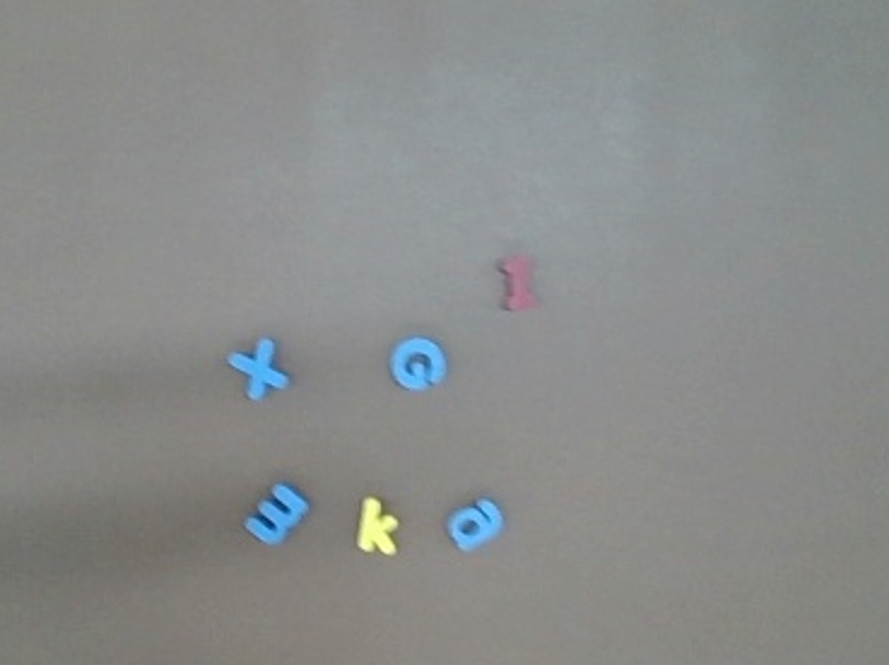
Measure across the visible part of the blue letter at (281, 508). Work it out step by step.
Actual size ≈ 3.9 cm
Opposite edges: (257, 538), (296, 492)
Size in the image = √((296 - 257)² + (538 - 492)²) = 60 px
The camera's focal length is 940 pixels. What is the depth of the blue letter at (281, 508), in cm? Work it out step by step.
Depth = focal length · actual size / size in the image = 940 · 3.9 / 60 = 61.1 cm
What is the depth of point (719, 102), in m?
0.569
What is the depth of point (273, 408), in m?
0.599
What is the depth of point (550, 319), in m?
0.585
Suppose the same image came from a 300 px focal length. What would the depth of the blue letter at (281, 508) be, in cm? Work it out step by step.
Depth = focal length · actual size / size in the image = 300 · 3.9 / 60 = 19.5 cm
